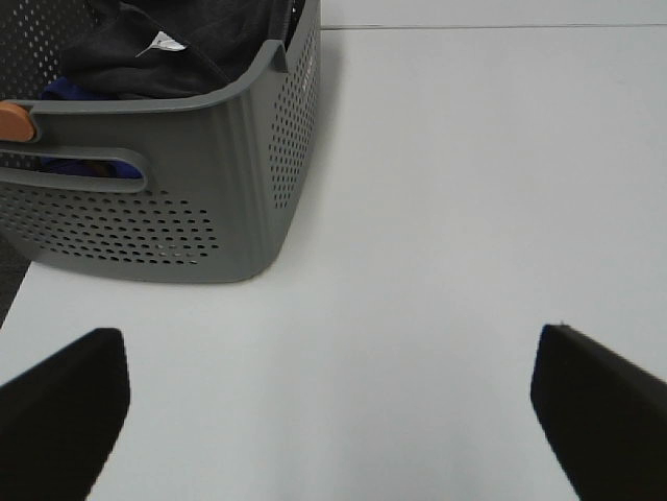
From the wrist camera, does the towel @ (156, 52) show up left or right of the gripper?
Measured against the claw, the towel @ (156, 52) lies left.
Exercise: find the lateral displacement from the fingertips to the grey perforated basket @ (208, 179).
Laterally, the grey perforated basket @ (208, 179) lies away from the gripper tips by 7.4 centimetres left.
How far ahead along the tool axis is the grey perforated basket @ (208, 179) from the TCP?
The grey perforated basket @ (208, 179) lies ahead of the gripper tips, along the gripper axis, by 21.2 centimetres.
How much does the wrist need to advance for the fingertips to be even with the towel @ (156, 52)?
In the gripper's forward direction, the gap from the tips to the towel @ (156, 52) measures 34.6 centimetres.
